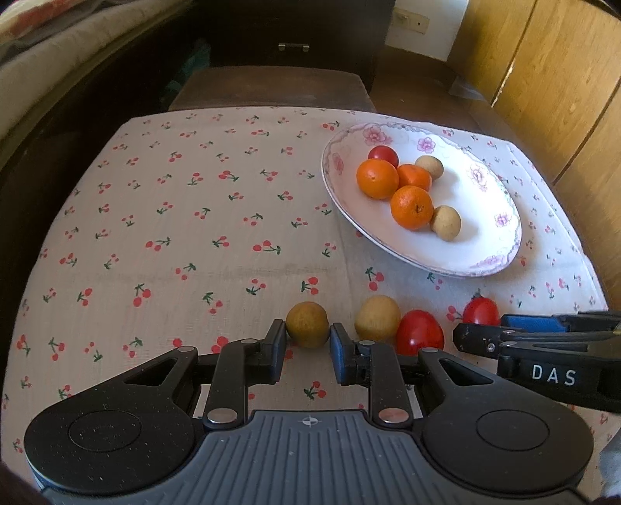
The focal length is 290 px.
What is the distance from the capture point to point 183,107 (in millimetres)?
309

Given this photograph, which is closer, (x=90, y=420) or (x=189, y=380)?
(x=90, y=420)

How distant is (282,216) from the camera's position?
222 mm

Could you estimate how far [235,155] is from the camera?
0.854 ft

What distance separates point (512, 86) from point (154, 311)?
112.7cm

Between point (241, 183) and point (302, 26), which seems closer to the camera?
point (241, 183)

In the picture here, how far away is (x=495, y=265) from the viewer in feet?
0.583

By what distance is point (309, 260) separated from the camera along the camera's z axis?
202 millimetres

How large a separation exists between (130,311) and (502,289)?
0.283 m

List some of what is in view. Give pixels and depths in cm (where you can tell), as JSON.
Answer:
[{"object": "brownish round fruit", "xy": [307, 324], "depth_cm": 14.8}, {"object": "red tomato", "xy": [419, 331], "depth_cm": 15.5}, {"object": "paler round fruit", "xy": [377, 318], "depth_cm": 16.1}, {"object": "wooden cabinet", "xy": [543, 78]}, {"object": "cloth", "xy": [174, 217], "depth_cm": 20.7}]

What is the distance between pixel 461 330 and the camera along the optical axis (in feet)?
0.540

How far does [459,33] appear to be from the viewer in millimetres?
854

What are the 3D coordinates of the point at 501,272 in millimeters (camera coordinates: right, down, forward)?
(169, 9, 216)

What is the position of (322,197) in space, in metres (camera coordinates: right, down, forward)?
(0.011, -0.055, 0.239)

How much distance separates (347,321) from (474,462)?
14.0 centimetres

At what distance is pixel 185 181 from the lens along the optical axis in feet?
0.759

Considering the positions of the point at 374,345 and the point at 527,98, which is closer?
the point at 374,345

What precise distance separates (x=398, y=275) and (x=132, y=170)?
25.6 centimetres
